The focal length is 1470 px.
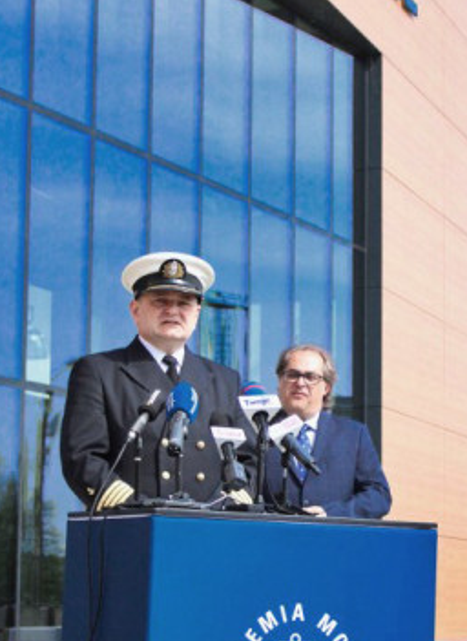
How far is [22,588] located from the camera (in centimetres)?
1357

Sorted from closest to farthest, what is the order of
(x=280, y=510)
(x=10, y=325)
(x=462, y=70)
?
(x=280, y=510)
(x=10, y=325)
(x=462, y=70)

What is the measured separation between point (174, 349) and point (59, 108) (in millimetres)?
9942

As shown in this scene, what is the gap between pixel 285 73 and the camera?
19199mm

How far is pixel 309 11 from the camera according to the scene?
63.8 feet

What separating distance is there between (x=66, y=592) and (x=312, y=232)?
590 inches

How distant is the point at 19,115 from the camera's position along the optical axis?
13960mm

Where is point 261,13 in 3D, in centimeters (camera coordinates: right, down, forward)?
(36, -390, 1873)

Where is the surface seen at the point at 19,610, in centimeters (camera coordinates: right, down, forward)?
(-198, 268, 1353)

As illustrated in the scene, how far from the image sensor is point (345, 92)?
20.6m

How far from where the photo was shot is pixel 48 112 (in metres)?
14.4

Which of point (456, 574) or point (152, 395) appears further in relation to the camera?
point (456, 574)

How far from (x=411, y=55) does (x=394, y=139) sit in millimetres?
1578

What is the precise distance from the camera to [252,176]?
1818 centimetres

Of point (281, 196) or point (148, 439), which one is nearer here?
point (148, 439)

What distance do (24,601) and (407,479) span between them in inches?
313

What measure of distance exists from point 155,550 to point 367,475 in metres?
1.95

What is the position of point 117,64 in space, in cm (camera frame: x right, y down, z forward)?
(-123, -271, 1559)

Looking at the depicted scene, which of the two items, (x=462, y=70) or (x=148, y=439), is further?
(x=462, y=70)

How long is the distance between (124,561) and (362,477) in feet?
5.88

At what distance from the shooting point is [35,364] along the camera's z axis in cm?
1392

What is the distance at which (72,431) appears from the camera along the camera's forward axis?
15.6ft

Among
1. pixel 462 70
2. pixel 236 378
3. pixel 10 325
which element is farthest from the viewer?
pixel 462 70
